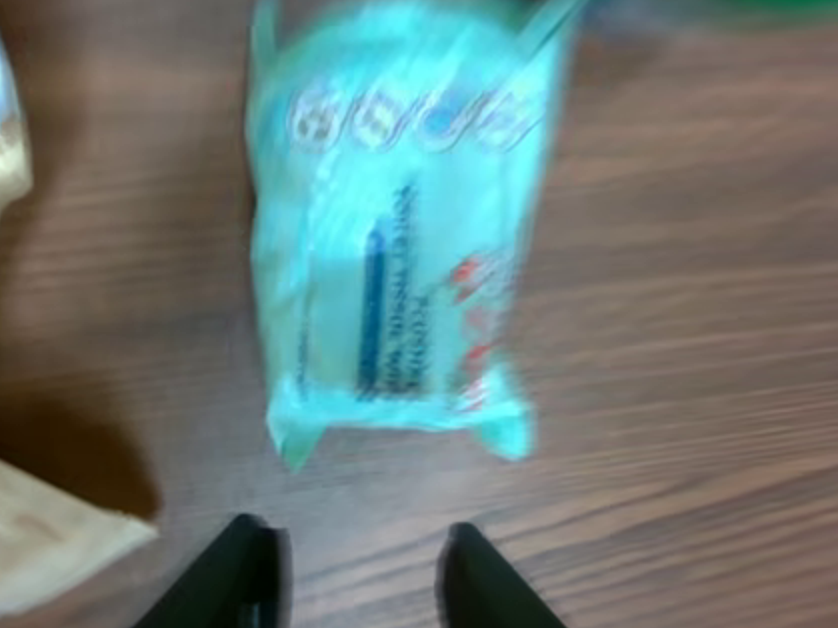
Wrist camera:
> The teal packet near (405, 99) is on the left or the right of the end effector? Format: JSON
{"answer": "right"}
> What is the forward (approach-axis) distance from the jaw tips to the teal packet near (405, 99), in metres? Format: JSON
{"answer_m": 0.094}
